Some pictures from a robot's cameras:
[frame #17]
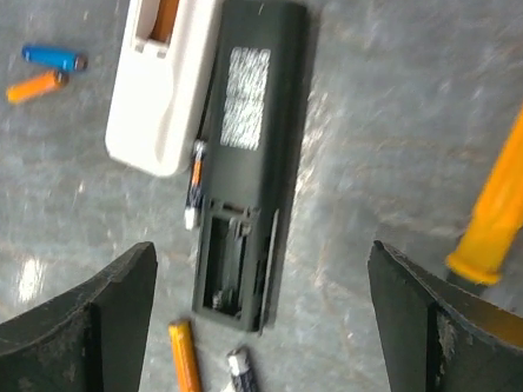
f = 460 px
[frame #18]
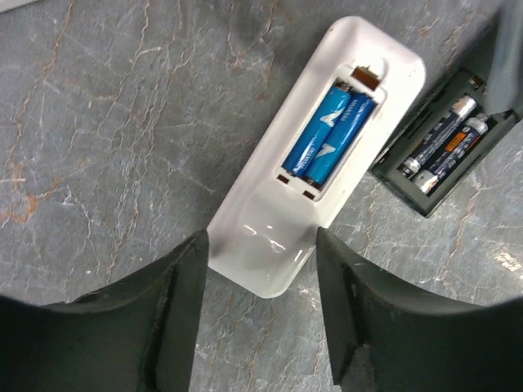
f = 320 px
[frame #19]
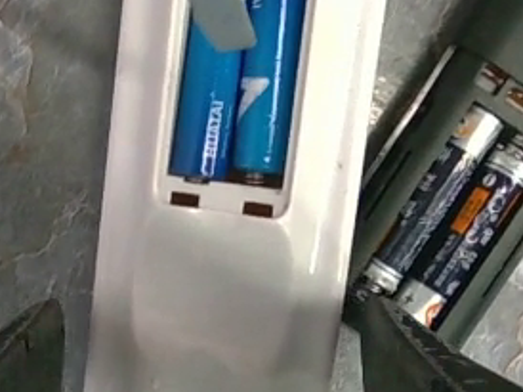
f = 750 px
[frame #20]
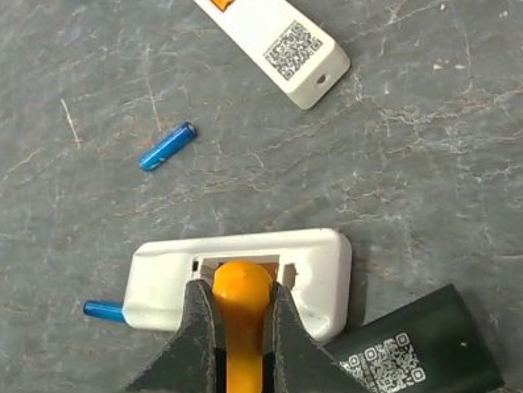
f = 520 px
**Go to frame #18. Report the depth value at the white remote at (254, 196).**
14.1 cm

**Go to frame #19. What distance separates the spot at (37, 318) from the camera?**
13.2 cm

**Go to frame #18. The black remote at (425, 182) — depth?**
15.2 cm

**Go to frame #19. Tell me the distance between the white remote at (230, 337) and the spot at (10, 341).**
4.3 cm

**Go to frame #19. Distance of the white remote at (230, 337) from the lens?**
14.3 cm

